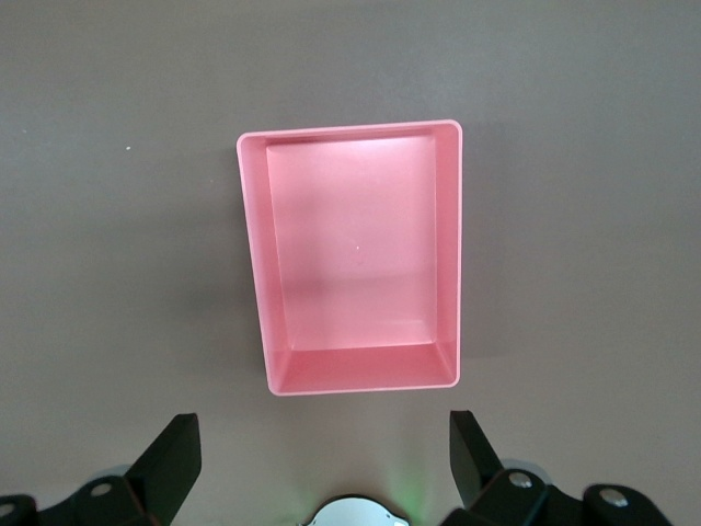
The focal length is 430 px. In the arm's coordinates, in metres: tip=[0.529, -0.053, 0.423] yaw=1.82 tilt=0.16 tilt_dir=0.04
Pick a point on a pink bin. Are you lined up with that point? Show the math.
Pink bin: pixel (354, 210)
Spot straight below the gripper: (352, 223)
Gap right in the image ≈ 0.003 m
Gap up in the image ≈ 0.017 m
Image right, in the arm's axes = (cos(yaw), sin(yaw)) = (cos(1.82), sin(1.82)) = (-0.247, 0.969)
Image up, in the arm's axes = (-sin(yaw), cos(yaw)) = (-0.969, -0.247)
Move = gap right × image right + gap up × image up = 0.003 × (-0.247, 0.969) + 0.017 × (-0.969, -0.247) = (-0.017, -0.001) m
Target = tip + move = (0.529, -0.053) + (-0.017, -0.001) = (0.512, -0.054) m
Distance to move = √((-0.017)² + (-0.001)²) = 0.017 m
Lined up (within 0.02 m)? 0.017 < 0.02, so yes
